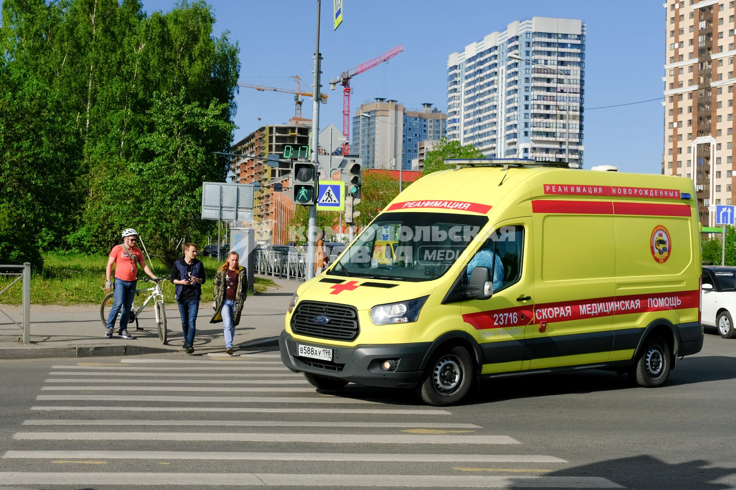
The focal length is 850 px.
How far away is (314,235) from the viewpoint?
18.0 meters

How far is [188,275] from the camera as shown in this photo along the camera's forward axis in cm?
1357

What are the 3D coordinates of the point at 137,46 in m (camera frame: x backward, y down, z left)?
(-46.53, -10.91, 12.65)

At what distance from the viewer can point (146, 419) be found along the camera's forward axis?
795cm

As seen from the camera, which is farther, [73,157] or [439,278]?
[73,157]

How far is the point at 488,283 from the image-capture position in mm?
9258

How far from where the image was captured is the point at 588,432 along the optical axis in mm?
8016

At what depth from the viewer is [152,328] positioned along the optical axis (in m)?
16.3

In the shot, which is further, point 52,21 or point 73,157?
point 52,21

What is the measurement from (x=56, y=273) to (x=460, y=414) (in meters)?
22.7

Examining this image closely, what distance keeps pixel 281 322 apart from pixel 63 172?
1699 cm

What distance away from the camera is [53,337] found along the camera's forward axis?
1411 cm

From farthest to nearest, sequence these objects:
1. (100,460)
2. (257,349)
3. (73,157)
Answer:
(73,157)
(257,349)
(100,460)

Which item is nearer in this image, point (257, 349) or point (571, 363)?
point (571, 363)

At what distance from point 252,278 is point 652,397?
16.6 m

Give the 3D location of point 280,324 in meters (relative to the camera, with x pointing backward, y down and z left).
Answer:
(-17.77, 1.67, 1.84)

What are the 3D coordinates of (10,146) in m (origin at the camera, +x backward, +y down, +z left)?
(-30.20, -3.50, 12.70)

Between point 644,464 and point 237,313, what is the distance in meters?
8.09

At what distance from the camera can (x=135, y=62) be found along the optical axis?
44.9 meters

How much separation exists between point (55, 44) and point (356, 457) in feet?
154

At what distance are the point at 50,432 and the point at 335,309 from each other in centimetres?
311

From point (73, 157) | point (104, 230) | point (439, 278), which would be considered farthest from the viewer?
point (104, 230)

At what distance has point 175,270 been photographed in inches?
534
